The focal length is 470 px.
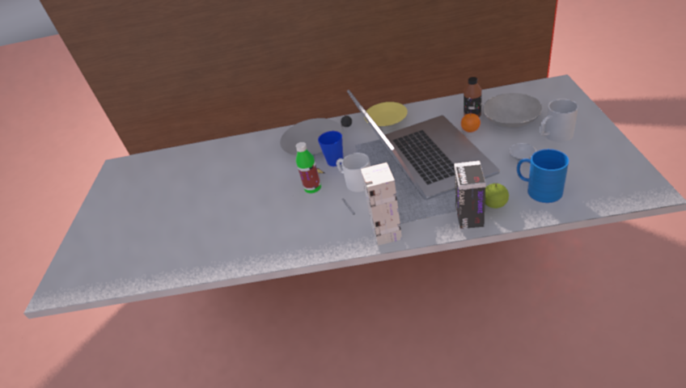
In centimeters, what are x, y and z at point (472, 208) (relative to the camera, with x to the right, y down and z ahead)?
(32.9, 3.6, 119.5)

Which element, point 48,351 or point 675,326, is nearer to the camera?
point 675,326

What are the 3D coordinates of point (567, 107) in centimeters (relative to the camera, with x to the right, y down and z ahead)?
(68.7, -26.4, 144.2)

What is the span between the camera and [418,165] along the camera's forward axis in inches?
57.35

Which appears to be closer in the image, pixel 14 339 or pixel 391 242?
pixel 391 242

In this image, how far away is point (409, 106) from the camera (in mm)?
1743

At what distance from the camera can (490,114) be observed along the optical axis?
62.57 inches

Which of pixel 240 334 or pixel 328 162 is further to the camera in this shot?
pixel 240 334

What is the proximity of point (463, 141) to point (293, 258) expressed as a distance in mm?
667

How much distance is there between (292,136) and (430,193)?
599 mm

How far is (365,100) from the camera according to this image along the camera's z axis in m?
1.950

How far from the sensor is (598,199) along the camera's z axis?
1244 millimetres

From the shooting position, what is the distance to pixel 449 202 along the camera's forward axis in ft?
4.360

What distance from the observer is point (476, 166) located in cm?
119.0

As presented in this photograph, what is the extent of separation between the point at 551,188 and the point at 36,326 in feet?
7.543

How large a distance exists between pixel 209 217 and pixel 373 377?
2.790ft

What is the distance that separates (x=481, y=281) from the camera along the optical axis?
1.974 m
